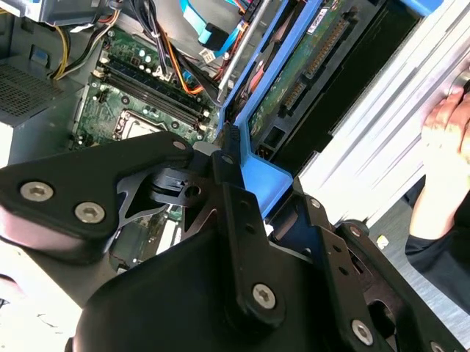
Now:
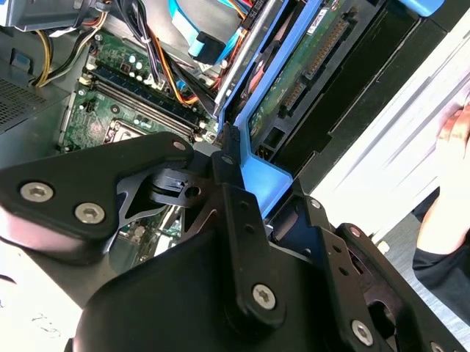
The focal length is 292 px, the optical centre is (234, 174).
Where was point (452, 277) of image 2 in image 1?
[441, 260]
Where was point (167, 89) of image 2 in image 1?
[173, 81]
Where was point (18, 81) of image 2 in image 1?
[37, 75]
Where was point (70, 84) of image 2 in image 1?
[83, 77]
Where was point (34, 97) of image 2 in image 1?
[52, 89]
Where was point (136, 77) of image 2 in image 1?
[146, 69]
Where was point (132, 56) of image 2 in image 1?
[142, 50]
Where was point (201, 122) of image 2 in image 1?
[205, 111]
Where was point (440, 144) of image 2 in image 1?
[425, 132]
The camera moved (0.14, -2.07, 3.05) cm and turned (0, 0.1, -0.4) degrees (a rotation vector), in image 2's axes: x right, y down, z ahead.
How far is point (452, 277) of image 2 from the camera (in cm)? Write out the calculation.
Match in image 1: (441, 260)
Lens distortion: small
With the camera's turn undone = (441, 260) rotated by (0, -0.1, 0.4) degrees = (440, 261)
Shift in y = 261 − 277 = -16 px
Pixels from centre = 261 − 174 = 87 px
Depth = (focal length × move down − pixels from centre × move ahead) ÷ shift = (292 × (-2.07) − 87 × 3.05) ÷ (-16) = (-604.44 − 265.35) ÷ (-16) = -869.79 ÷ (-16) = 54.4 cm
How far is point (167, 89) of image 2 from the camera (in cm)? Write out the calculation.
Match in image 1: (173, 81)
Lens distortion: small
With the camera's turn undone = (173, 81) rotated by (0, -0.1, 0.4) degrees = (173, 81)
Shift in y = 81 − 89 = -8 px, too small to triangulate
Depth ≈ 34.4 cm
